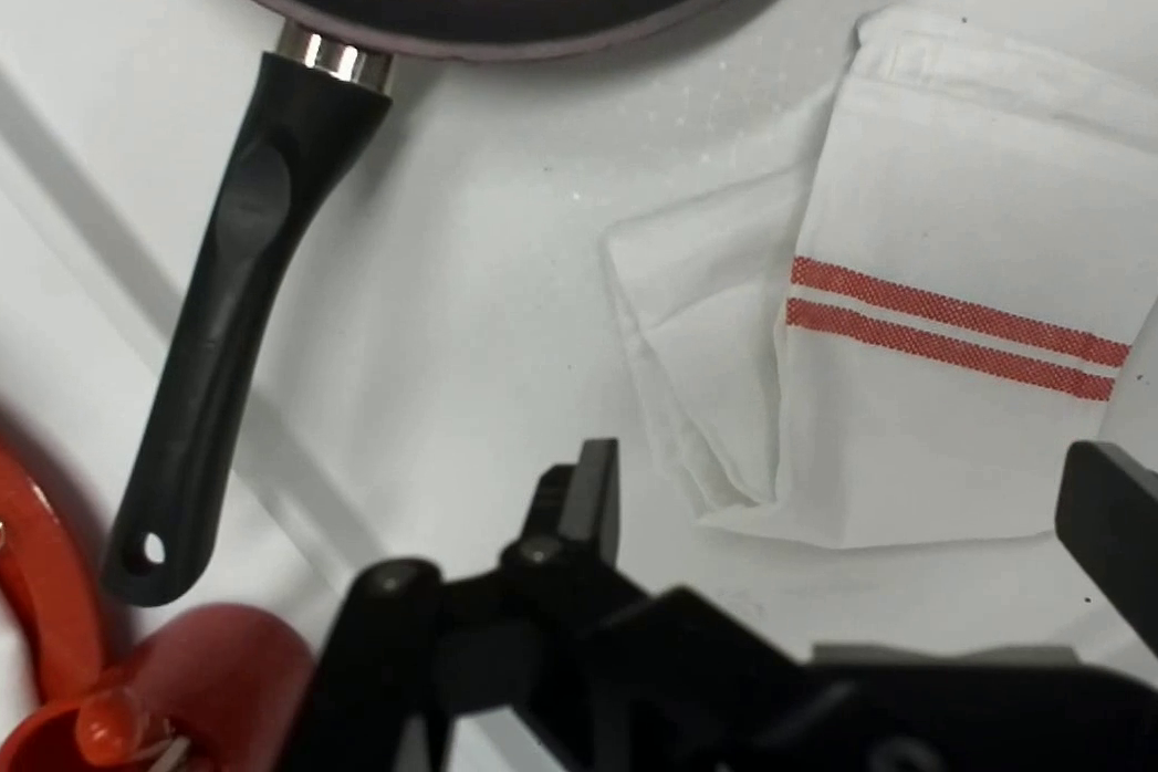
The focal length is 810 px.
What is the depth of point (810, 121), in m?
0.317
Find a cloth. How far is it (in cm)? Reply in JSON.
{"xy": [797, 433], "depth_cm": 30.1}
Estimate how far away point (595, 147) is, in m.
0.321
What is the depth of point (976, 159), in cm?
28.8
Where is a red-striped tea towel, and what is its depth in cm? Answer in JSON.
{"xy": [994, 231], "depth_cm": 29.4}
